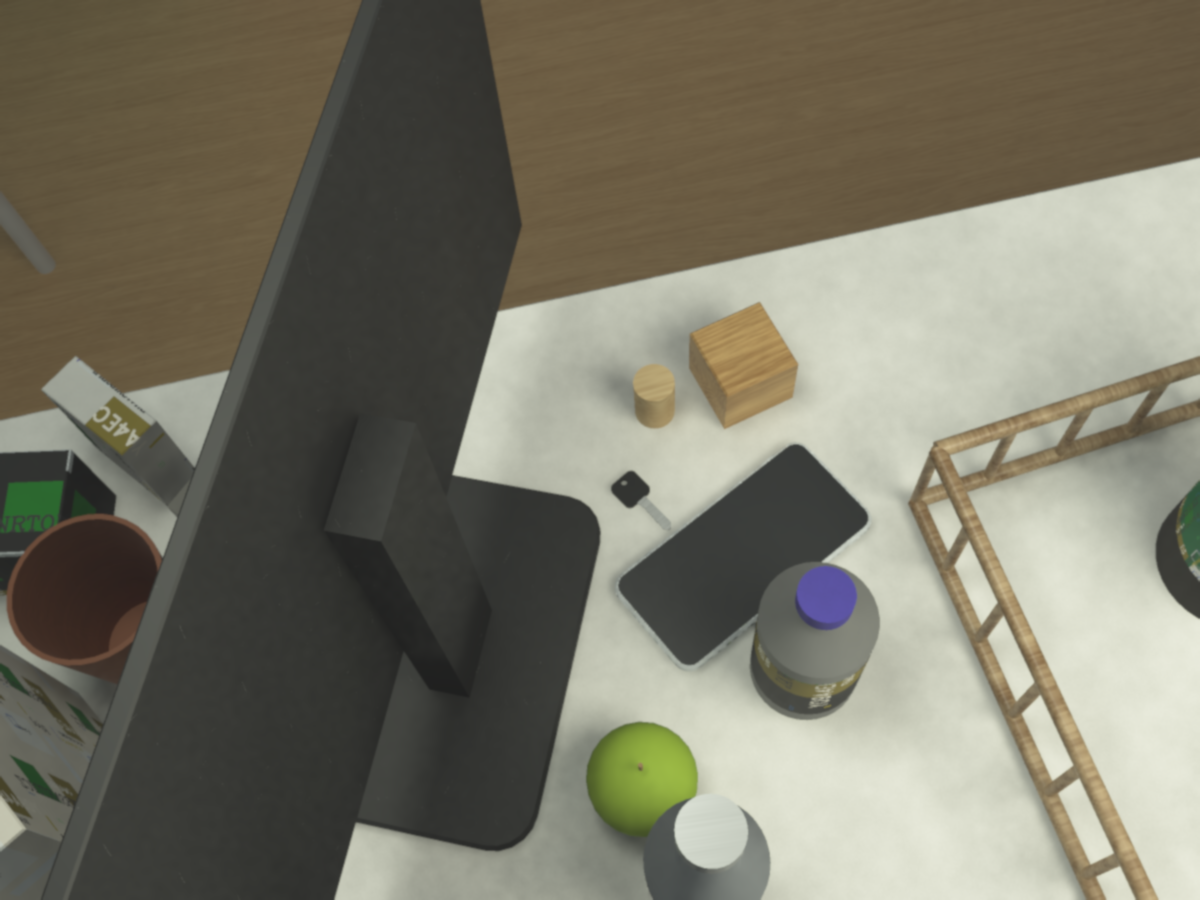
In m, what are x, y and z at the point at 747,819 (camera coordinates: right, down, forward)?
(0.069, 0.173, 0.651)

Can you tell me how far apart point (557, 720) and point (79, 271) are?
1.483 meters

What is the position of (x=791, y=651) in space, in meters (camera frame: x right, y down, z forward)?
(0.100, 0.105, 0.725)

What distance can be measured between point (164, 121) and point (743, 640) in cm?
162.3

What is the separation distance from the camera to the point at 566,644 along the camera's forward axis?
83.3cm

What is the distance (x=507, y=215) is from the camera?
0.818 metres

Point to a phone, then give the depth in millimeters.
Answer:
[739, 554], 852 millimeters

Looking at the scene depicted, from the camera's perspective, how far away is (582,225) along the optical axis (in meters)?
2.021

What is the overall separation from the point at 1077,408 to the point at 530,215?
1.333m

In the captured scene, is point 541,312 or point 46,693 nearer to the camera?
point 46,693

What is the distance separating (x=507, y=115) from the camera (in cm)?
210.7

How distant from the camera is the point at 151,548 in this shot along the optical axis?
762 millimetres

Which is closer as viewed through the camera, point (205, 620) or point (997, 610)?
point (205, 620)

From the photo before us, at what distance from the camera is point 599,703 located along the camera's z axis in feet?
2.715

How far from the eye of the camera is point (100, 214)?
207.1cm

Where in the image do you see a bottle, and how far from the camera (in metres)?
(812,639), 0.716 metres

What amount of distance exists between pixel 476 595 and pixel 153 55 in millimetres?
1688

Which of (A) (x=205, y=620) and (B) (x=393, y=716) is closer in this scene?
(A) (x=205, y=620)

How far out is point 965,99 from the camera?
2076 mm
